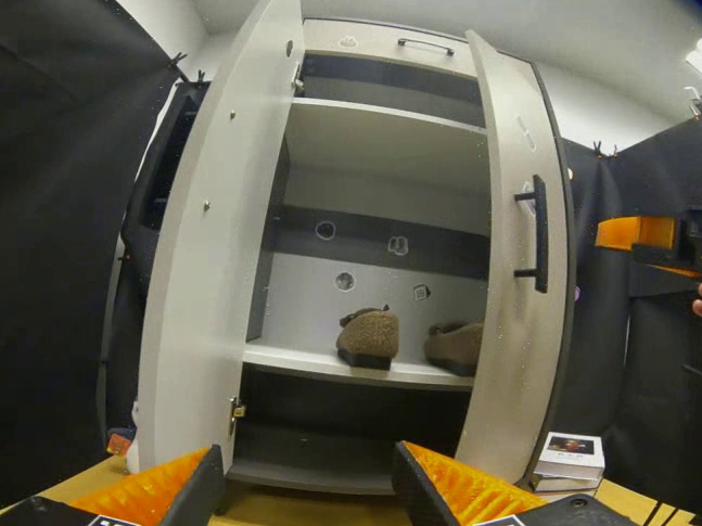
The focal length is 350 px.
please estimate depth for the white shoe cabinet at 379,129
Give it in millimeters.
approx. 525 mm
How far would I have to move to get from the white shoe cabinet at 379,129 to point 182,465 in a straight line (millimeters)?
approx. 552 mm
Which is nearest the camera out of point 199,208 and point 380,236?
point 199,208
